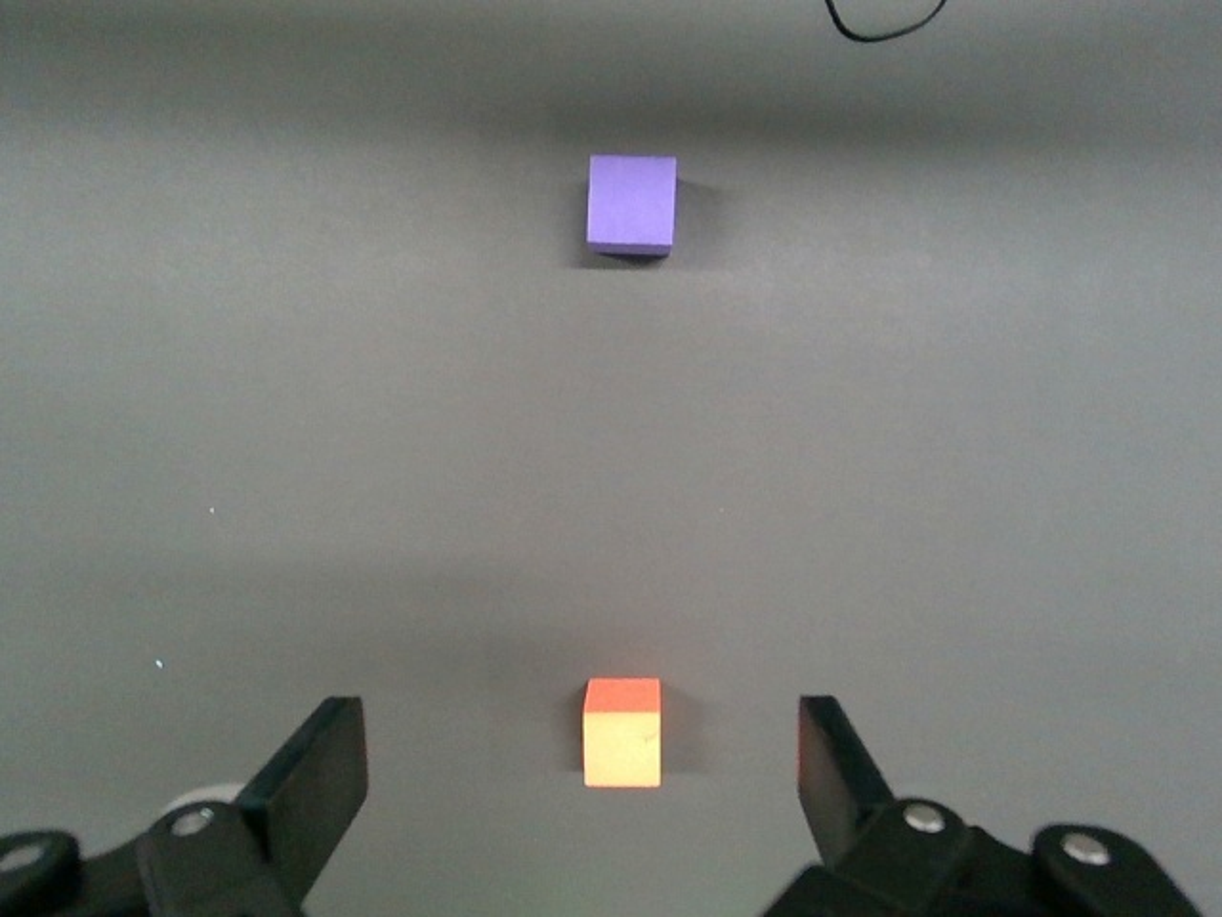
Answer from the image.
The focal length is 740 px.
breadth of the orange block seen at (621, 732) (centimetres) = 6.2
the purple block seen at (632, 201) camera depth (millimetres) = 515
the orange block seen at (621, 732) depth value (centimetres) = 57.4
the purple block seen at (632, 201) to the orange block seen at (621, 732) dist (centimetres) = 39.7
